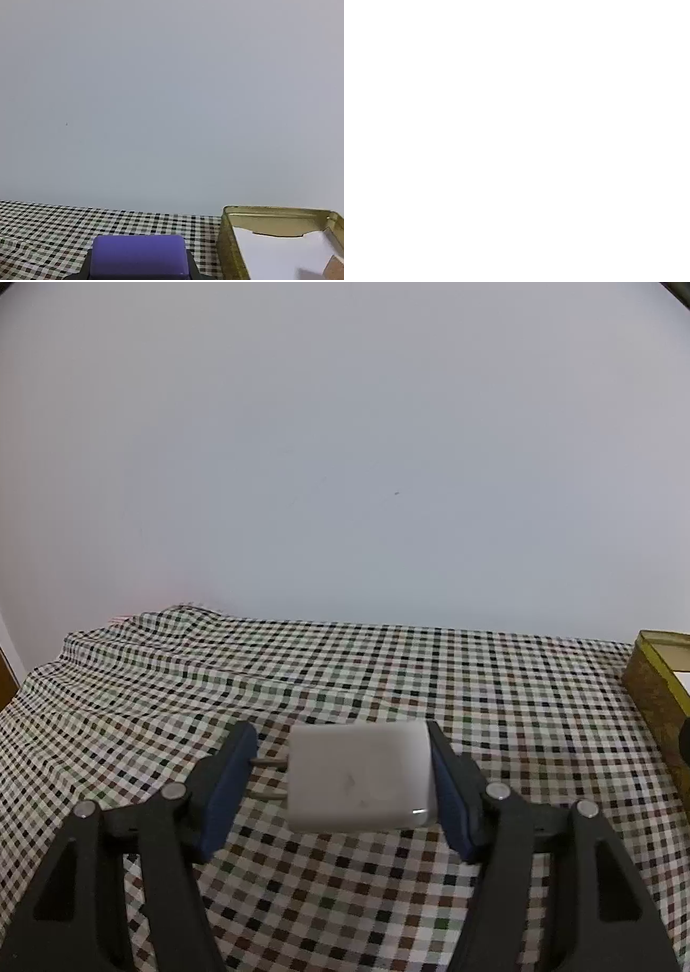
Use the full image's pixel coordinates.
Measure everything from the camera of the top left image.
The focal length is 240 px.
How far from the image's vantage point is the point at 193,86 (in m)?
0.351

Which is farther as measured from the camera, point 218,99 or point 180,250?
point 218,99

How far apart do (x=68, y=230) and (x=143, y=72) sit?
260 mm

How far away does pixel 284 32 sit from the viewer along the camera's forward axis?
0.324m

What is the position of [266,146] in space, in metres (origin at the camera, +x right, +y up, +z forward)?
(0.152, -0.005, 0.365)

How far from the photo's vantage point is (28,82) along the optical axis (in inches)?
13.82

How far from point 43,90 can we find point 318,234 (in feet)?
1.628

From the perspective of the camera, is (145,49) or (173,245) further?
(145,49)

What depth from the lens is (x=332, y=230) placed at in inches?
10.96

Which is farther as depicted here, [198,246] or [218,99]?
[218,99]

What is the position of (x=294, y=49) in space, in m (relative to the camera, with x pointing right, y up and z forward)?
(0.199, 0.155, 0.329)

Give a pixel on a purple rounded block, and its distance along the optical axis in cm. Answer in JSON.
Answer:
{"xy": [138, 266], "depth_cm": 7.7}

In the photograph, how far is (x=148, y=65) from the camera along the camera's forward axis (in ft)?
1.134

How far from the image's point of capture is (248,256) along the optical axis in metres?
0.268

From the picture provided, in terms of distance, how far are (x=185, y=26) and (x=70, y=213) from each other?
35.1 cm

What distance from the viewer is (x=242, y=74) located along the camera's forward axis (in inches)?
13.54

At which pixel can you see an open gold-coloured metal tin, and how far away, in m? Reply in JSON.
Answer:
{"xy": [281, 214], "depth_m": 0.306}

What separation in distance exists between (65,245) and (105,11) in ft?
1.148

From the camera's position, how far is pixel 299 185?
37.7cm
